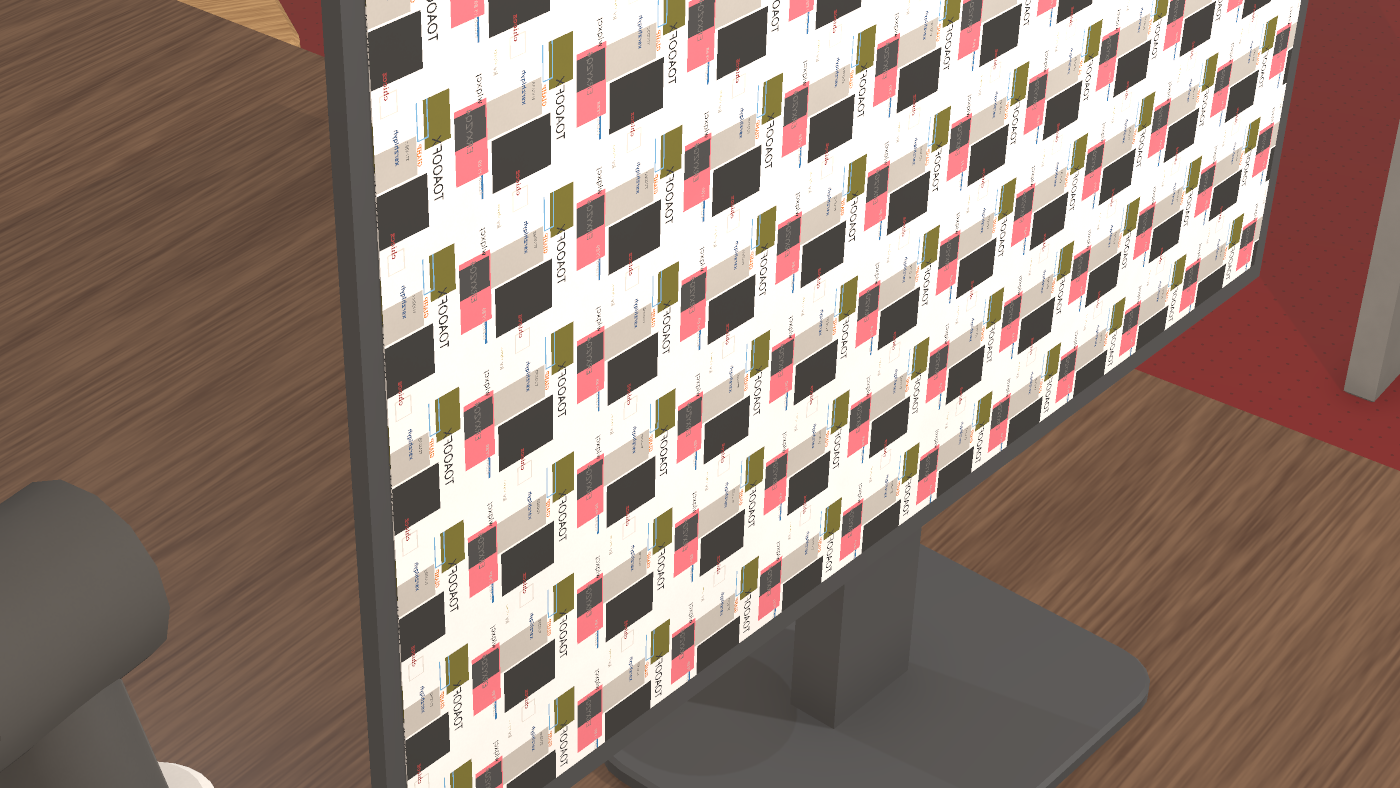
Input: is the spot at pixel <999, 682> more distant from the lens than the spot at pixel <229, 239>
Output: No.
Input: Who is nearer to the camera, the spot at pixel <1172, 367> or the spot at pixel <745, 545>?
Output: That's the spot at pixel <745, 545>.
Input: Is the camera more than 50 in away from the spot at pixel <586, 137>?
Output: No.
